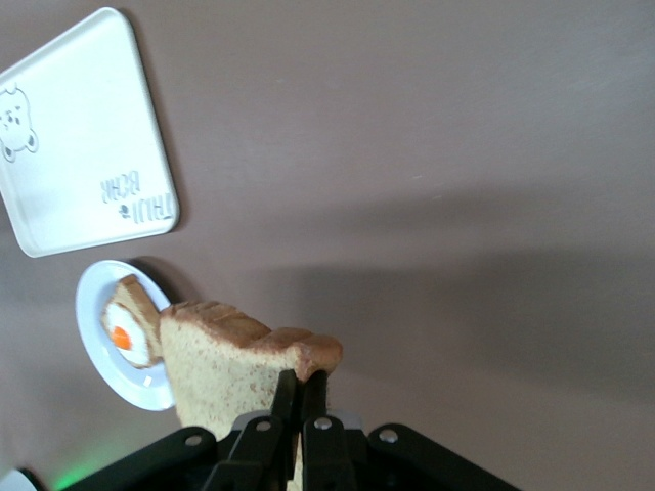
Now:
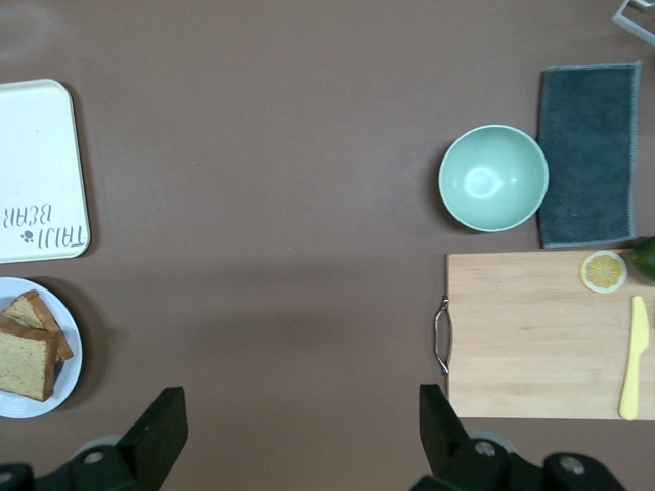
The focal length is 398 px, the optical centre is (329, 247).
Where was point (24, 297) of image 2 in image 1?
[122, 283]
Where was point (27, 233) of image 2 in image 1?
[123, 208]
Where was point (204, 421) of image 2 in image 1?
hidden
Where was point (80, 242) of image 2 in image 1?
[170, 214]
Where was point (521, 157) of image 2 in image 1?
out of view
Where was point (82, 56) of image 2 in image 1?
out of view
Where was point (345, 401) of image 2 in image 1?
[550, 449]
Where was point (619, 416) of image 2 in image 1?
out of view
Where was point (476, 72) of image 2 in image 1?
out of view
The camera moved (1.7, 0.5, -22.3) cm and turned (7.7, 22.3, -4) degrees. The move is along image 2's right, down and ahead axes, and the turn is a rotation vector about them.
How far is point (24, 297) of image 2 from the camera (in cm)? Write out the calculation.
Match in image 1: (122, 283)
Lens distortion: small
Without the rotation = (122, 283) rotated by (-7.7, -22.3, 4) degrees = (-157, 336)
Shift in x = -157 - 24 = -181 px
Pixels from centre = -157 - 329 = -486 px
Depth = (focal length × move right - pixels from centre × move ahead) / shift = (398 × 1.7 - (-486) × (-22.3)) / (-181) = (676.6 - 10837.8) / (-181) = -10161.2 / (-181) = 56.1 cm
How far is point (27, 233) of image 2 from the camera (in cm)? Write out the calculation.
Match in image 1: (123, 208)
Lens distortion: small
Without the rotation = (123, 208) rotated by (-7.7, -22.3, 4) degrees = (-133, 232)
Shift in x = -133 - 27 = -160 px
Pixels from centre = -133 - 329 = -462 px
Depth = (focal length × move right - pixels from centre × move ahead) / shift = (398 × 1.7 - (-462) × (-22.3)) / (-160) = (676.6 - 10302.6) / (-160) = -9626 / (-160) = 60.2 cm
